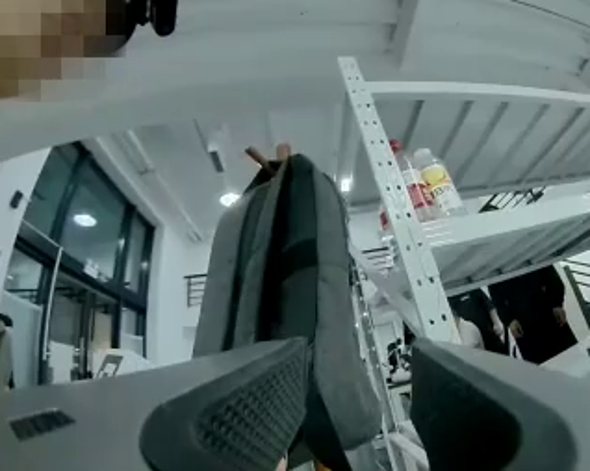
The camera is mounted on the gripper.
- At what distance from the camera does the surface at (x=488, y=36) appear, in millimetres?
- About 1232 mm.
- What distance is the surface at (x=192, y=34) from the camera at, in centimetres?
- The surface at (x=192, y=34) sits about 128.8 cm away.
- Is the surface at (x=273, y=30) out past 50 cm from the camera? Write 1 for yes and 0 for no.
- 1
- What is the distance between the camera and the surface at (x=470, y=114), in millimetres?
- I'd estimate 682 mm.
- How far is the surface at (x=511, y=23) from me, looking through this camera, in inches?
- 44.1 in from the camera.
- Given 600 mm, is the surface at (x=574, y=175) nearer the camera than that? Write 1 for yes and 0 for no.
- 0
